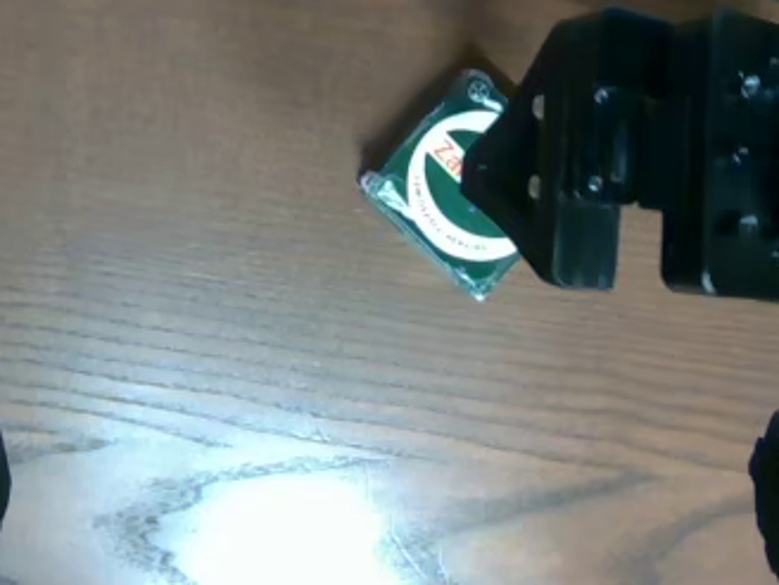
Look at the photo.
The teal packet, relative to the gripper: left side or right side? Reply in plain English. Confirmed: right.
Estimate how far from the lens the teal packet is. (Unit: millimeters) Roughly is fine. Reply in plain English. It's about 287 millimetres away.
